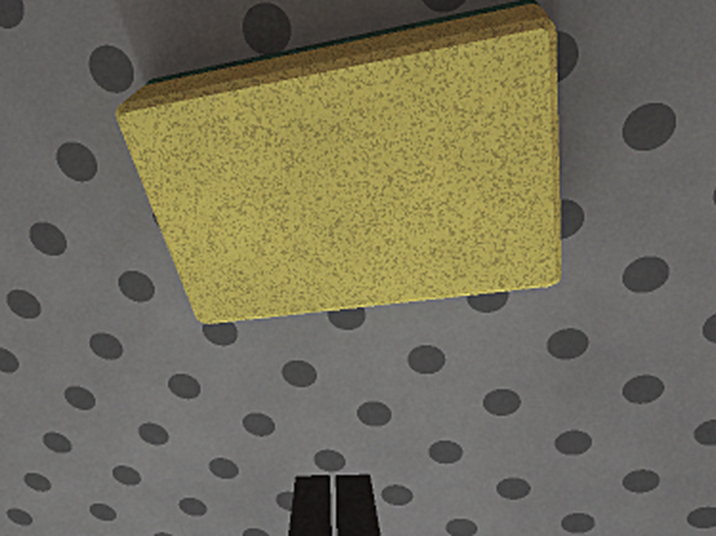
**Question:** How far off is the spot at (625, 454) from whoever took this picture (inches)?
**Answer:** 10.2 in

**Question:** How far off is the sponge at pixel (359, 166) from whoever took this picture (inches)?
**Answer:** 6.9 in

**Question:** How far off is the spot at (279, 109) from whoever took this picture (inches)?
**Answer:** 6.7 in

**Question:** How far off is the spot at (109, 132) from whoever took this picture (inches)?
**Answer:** 8.1 in

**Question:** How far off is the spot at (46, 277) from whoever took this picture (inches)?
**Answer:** 9.3 in

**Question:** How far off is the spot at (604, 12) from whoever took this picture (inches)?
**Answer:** 7.0 in

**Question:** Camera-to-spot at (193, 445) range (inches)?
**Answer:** 11.0 in

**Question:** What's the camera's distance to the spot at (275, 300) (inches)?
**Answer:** 7.9 in

